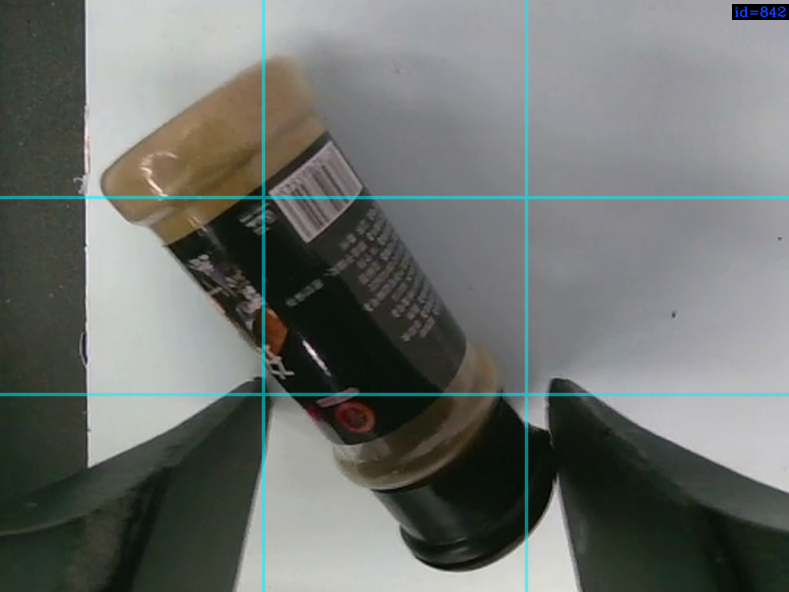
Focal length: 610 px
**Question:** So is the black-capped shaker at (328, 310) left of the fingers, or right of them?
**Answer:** left

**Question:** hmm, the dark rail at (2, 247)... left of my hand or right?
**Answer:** left

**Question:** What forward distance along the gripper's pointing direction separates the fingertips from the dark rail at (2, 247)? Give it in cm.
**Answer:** 1.7 centimeters

